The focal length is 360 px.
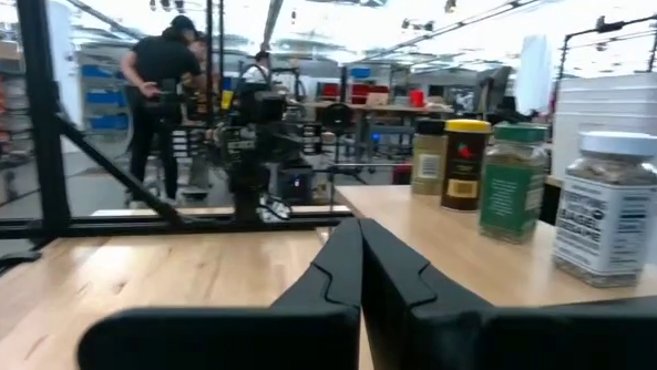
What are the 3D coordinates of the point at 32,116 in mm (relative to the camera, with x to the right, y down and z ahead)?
(-536, -123, 636)

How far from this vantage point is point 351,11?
216.57 inches

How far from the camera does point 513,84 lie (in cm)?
439.3

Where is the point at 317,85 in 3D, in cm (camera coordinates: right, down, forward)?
(-17.5, -155.4, 559.9)

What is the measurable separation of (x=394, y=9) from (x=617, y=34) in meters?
3.02

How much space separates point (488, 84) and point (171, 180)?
3737mm

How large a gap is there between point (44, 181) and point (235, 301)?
47.3cm

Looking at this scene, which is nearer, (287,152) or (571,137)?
(287,152)

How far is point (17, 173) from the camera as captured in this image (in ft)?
12.24

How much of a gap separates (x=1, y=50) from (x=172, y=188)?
302.0cm

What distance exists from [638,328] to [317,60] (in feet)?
19.43

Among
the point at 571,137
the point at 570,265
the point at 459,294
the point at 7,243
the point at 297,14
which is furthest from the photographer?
the point at 297,14

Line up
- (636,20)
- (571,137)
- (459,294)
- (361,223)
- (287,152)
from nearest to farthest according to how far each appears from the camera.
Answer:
(459,294) < (361,223) < (287,152) < (571,137) < (636,20)

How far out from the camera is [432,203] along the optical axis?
46.9 cm

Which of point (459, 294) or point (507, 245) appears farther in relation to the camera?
point (507, 245)

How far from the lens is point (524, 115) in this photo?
3900mm

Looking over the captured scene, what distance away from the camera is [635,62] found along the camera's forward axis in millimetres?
3294

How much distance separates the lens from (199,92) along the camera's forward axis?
3.04 metres

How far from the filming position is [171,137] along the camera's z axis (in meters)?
2.28

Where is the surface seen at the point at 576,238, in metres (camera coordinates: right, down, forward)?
(0.188, 0.041, 0.273)

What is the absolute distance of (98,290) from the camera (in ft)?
1.68

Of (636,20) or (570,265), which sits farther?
(636,20)

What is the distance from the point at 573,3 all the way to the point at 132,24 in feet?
19.38
